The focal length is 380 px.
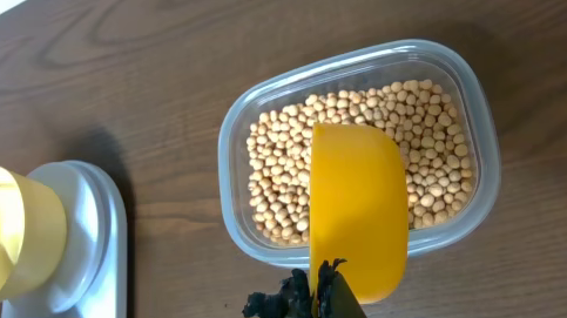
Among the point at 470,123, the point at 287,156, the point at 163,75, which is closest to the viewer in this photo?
the point at 470,123

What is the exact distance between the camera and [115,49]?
435 mm

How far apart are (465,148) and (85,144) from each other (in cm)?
38.1

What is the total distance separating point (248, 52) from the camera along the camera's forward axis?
35.5cm

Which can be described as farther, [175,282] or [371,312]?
[175,282]

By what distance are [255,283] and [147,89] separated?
0.23 m

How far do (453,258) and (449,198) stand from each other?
0.204ft

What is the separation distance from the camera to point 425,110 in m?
0.23

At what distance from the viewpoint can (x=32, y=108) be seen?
1.563ft

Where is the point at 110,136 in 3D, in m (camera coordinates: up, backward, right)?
(0.023, -0.407, -0.180)

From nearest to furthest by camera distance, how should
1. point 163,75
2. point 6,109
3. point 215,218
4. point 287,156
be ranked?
point 287,156 → point 215,218 → point 163,75 → point 6,109

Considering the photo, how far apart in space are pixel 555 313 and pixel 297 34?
27.8 cm

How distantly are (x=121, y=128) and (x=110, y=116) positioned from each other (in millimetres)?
23

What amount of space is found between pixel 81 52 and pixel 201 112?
203 millimetres

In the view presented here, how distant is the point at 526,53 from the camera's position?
251 millimetres

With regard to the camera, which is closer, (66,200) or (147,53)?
(66,200)

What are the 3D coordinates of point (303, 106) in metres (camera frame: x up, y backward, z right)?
(0.035, -0.257, 0.014)

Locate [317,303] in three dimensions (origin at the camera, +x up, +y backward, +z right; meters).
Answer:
(-0.031, -0.080, 0.007)

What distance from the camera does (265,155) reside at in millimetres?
257

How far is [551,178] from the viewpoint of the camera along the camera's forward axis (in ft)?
0.75

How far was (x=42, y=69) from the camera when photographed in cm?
48.3

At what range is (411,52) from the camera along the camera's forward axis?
8.52 inches

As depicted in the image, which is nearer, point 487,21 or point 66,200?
point 487,21
